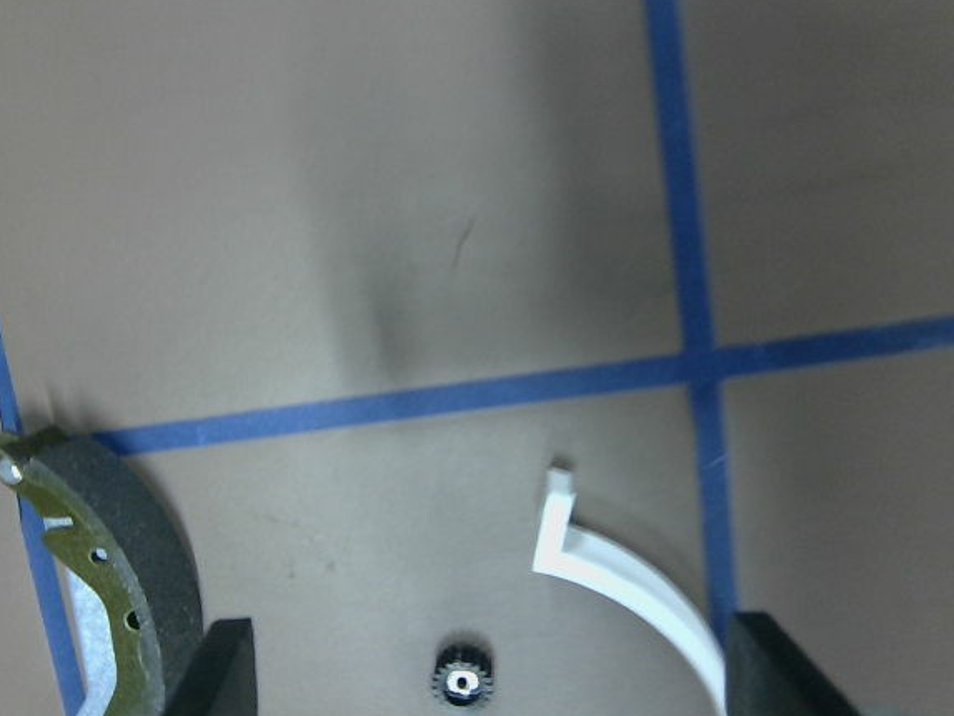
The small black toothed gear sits 0.274m from the camera.
